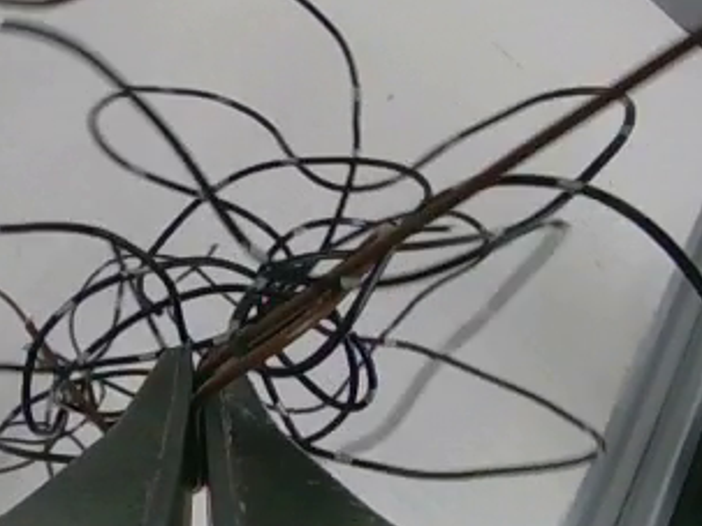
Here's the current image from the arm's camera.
(1) Which of the spot at (679, 269) or the spot at (385, 337) is the shorter distance from the camera? Reply in plain English.
Solution: The spot at (385, 337) is closer.
(2) Which of the spot at (75, 202) or the spot at (552, 337) is the shorter distance from the camera? Reply in plain English.
Solution: The spot at (75, 202) is closer.
(3) Can you tell if the spot at (276, 82) is more than 19 cm away from the camera?
Solution: Yep.
(4) Estimate, in the real 3D scene, the distance from the spot at (552, 337) to the spot at (276, 82). Reply in plain English.
Solution: Somewhere around 18.4 cm.
(5) depth from camera for the spot at (679, 510)
Reply in plain English.
Solution: The spot at (679, 510) sits about 46.1 cm away.
(6) Distance from the spot at (385, 337) to the spot at (679, 510)? Reply in plain English.
Solution: That's roughly 17.1 cm.
(7) What's the as-the-crow-flies distance from the spot at (679, 269) to the spot at (75, 202)? Reply in plain English.
Solution: Roughly 34.1 cm in a straight line.
(8) What's the depth to the spot at (501, 508)? Reply in plain English.
Solution: About 41.3 cm.
